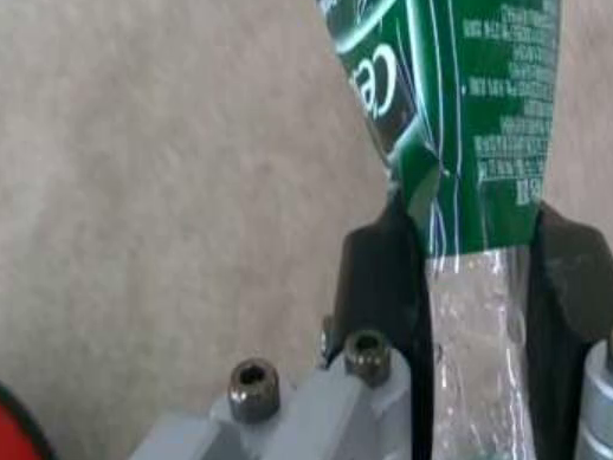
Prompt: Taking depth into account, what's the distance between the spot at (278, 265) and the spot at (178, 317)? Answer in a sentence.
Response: My estimate is 84 mm.

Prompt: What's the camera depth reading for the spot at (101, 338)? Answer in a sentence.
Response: The camera is 459 mm from the spot at (101, 338).

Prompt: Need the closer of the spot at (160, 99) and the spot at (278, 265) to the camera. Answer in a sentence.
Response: The spot at (278, 265) is in front.

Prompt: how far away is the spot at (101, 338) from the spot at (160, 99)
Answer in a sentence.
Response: It comes to 140 mm.

